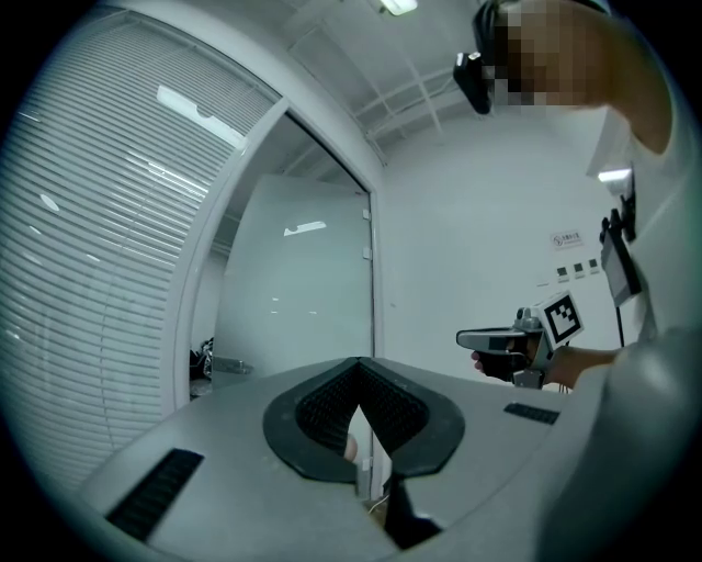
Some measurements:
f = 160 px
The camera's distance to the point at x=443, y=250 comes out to 1.125 meters.
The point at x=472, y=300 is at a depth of 0.934 meters.
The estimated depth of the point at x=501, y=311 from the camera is 0.807 meters.
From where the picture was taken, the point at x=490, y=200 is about 0.974 meters away.
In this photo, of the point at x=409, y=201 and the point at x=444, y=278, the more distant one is the point at x=409, y=201.
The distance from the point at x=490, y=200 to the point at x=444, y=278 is 0.729 meters.
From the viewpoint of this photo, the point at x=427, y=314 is 1.083 meters away.
